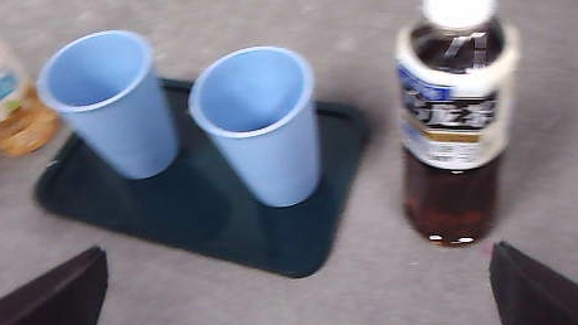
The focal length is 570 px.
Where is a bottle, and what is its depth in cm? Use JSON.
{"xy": [457, 56], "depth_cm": 27.1}
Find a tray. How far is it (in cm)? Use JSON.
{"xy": [194, 207], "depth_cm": 45.2}
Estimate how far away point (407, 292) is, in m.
0.384
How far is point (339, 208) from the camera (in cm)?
42.7
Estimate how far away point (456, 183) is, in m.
0.337
